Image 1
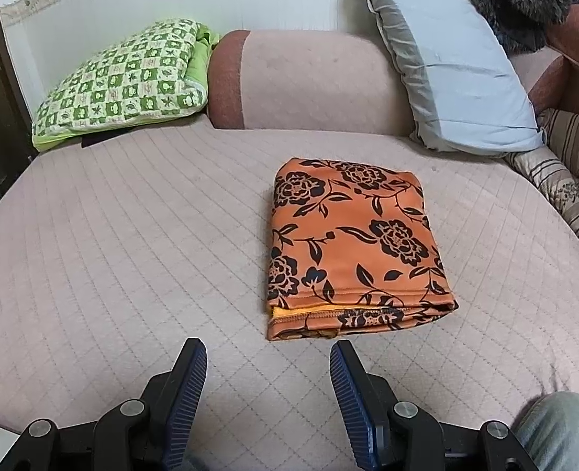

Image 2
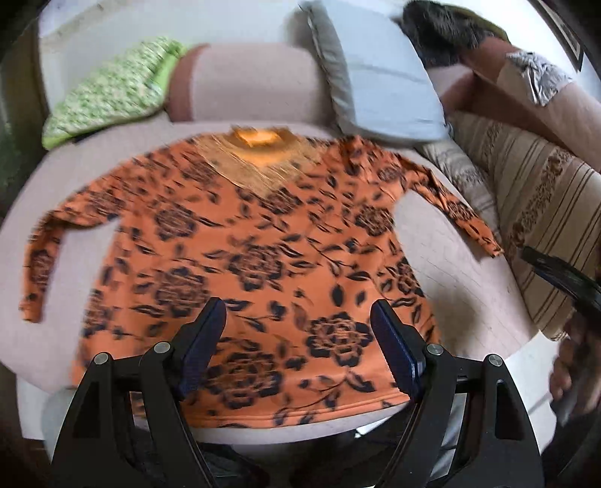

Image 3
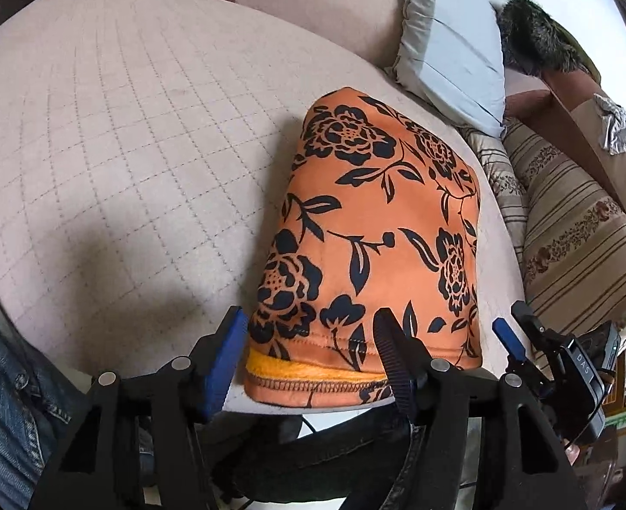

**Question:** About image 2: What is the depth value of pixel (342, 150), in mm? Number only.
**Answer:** 459

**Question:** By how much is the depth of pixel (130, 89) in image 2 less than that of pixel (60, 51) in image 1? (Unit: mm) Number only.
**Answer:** 437

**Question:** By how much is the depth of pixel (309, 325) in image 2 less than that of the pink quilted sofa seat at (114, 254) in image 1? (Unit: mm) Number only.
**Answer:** 199

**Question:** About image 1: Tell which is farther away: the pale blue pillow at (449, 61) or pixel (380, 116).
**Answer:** pixel (380, 116)

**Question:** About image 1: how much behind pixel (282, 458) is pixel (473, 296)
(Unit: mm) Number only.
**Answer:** 137

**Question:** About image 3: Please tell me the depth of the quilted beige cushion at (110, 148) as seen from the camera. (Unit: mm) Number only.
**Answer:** 168

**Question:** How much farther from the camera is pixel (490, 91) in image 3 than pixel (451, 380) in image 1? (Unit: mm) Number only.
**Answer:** 170

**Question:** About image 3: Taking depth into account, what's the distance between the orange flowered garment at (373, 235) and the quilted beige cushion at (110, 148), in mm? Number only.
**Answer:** 232

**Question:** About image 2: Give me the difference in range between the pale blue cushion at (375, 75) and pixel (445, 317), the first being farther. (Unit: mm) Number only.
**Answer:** 173

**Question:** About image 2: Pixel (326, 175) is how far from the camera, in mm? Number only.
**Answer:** 420

